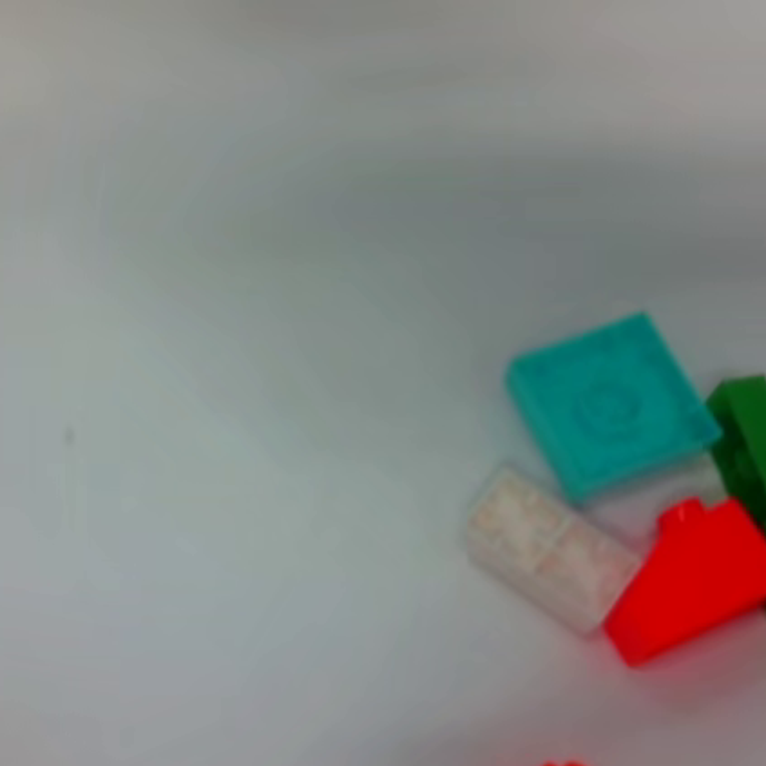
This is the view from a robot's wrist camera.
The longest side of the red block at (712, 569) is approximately 3.3 centimetres.
